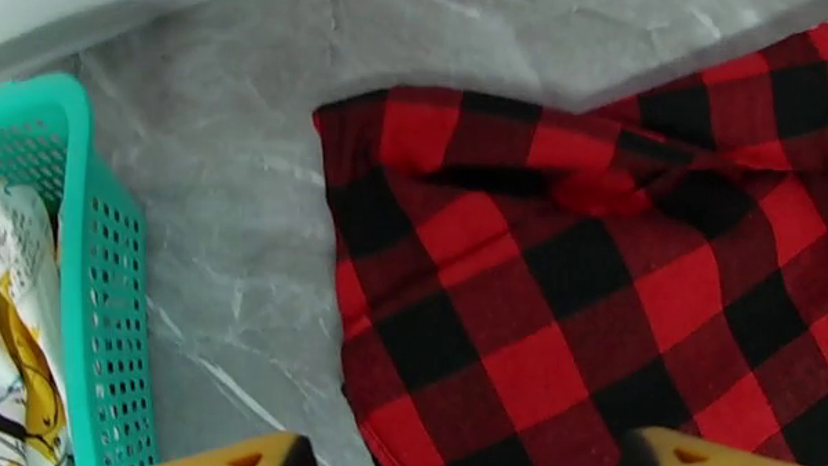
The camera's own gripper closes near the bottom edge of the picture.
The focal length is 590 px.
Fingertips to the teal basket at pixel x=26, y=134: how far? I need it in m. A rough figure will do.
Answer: 0.27
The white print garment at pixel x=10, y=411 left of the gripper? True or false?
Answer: True.
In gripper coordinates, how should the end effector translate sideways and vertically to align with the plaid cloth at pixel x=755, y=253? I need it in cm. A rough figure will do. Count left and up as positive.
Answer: [-14, -7]
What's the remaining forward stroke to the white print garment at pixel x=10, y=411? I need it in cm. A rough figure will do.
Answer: 5
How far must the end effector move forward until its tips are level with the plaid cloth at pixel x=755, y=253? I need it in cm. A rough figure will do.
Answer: 16
